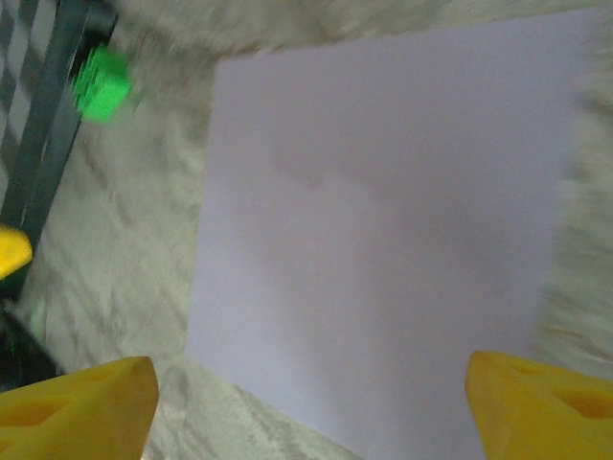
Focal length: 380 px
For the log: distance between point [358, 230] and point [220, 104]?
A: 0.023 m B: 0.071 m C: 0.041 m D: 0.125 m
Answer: D
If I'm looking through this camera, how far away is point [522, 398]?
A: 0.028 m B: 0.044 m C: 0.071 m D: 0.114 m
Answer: C
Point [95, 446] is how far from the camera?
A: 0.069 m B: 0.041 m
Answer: A
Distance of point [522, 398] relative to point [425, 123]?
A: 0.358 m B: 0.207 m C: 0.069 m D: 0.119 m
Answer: D
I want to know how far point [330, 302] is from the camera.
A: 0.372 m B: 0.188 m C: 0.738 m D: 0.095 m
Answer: B
